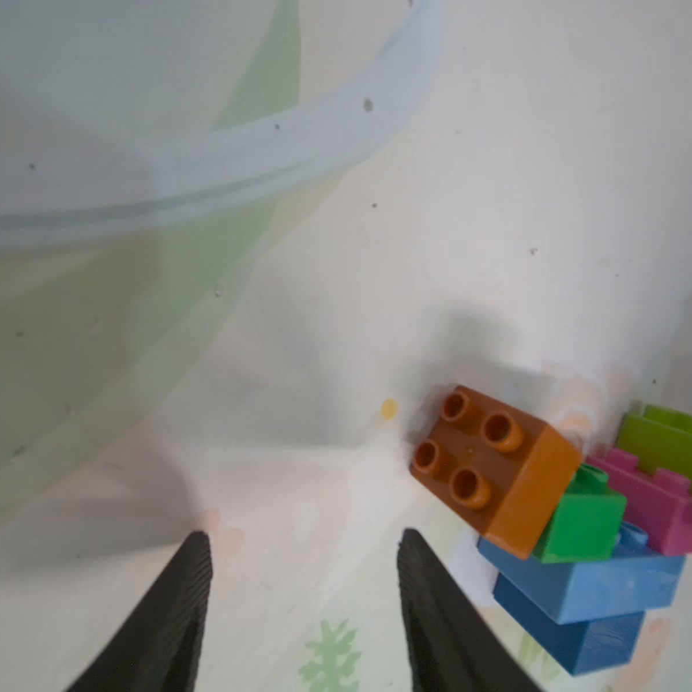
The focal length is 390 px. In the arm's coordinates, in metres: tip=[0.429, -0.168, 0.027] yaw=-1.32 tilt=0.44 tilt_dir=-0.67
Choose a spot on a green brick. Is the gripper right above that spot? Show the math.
Green brick: pixel (579, 537)
Where the gripper would land: (283, 502)
Error right in the picture: about 0.080 m
Error up in the picture: about -0.009 m
Picture right, in the arm's axes = (cos(yaw), sin(yaw)) = (cos(-1.32), sin(-1.32)) = (0.248, -0.969)
Picture up, in the arm's axes = (-sin(yaw), cos(yaw)) = (0.969, 0.248)
Move = error right * picture right + error up * picture up = 0.080 * (0.248, -0.969) + (-0.009) * (0.969, 0.248) = (0.011, -0.080) m
Target = tip + move = (0.429, -0.168) + (0.011, -0.080) = (0.440, -0.248) m
Distance to move = sqrt(0.011^2 + (-0.080)^2) = 0.081 m
Lined up (within 0.02 m)? 0.081 >= 0.02, so no
